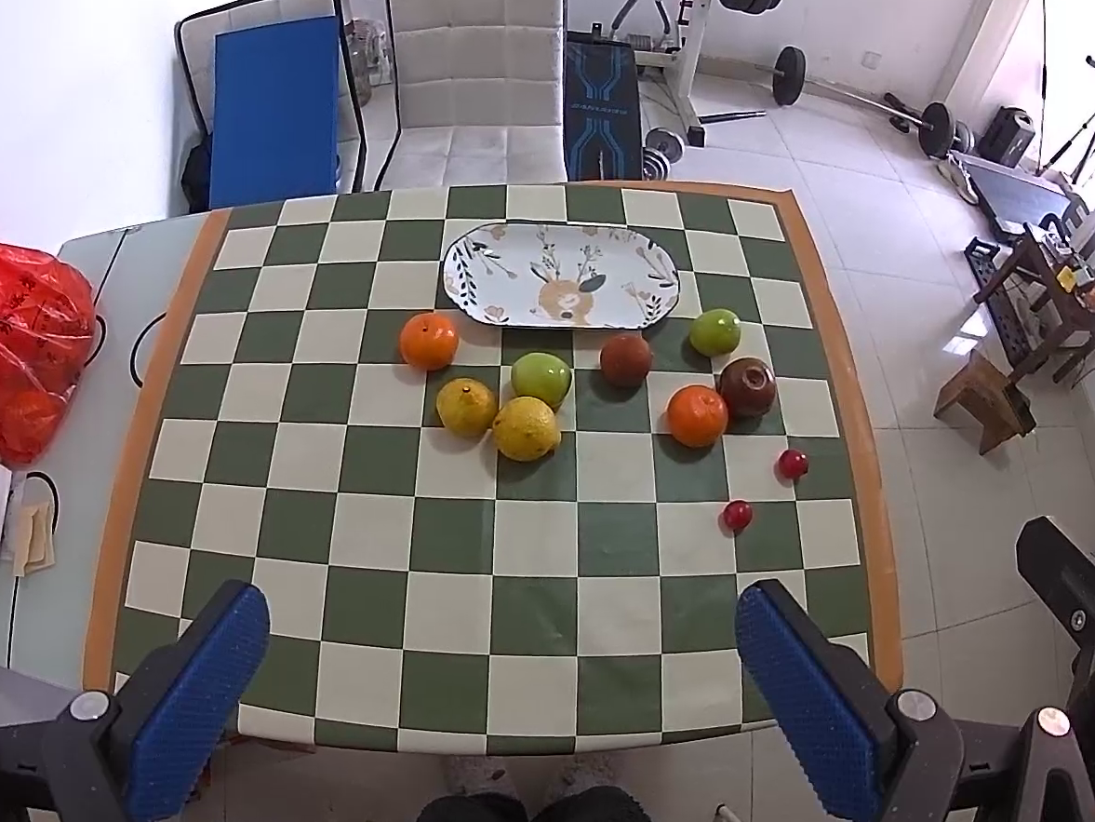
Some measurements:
the red plastic bag near [37, 329] camera distance (centimeters):
52.9
the oval patterned plate near [513, 274] end-to-end length (centimeters):
27.5
